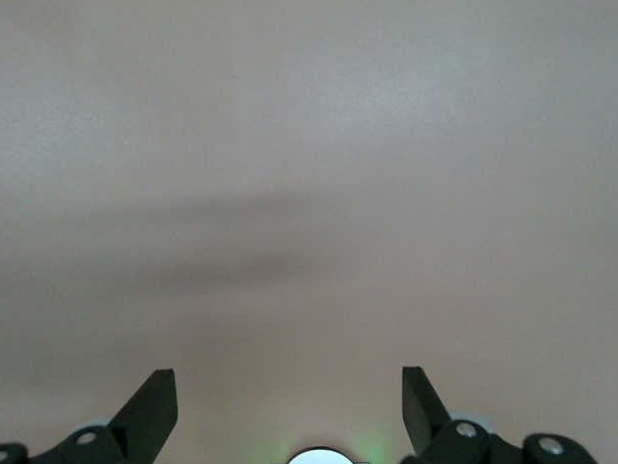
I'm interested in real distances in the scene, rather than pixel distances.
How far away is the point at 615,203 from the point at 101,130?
2.674ft

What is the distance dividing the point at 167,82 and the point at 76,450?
0.579 meters

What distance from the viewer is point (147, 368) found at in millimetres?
695

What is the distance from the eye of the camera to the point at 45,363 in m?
0.701

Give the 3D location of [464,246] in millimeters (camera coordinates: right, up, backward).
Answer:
(254, -24, -619)

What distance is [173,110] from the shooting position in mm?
590

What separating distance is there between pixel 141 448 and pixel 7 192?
2.265ft

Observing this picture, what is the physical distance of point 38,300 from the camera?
67.5 centimetres

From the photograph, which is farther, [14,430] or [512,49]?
[14,430]

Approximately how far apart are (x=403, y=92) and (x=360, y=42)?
3.77 inches

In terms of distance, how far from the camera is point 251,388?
0.698m

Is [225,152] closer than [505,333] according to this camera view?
Yes

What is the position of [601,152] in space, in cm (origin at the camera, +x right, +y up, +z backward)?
(44.7, 12.1, -57.4)

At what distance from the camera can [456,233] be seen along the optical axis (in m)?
0.614

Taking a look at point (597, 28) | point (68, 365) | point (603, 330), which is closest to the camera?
point (597, 28)

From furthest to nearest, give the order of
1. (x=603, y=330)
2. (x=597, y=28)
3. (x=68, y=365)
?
(x=68, y=365)
(x=603, y=330)
(x=597, y=28)

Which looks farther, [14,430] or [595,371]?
[14,430]

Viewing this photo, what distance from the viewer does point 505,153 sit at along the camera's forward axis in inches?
22.87

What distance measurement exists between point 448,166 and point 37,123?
648 millimetres

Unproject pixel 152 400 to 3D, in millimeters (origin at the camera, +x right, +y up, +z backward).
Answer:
(-52, -56, -128)

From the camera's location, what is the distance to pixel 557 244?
0.611m

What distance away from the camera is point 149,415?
0.125 m

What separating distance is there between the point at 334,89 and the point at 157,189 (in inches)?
12.62
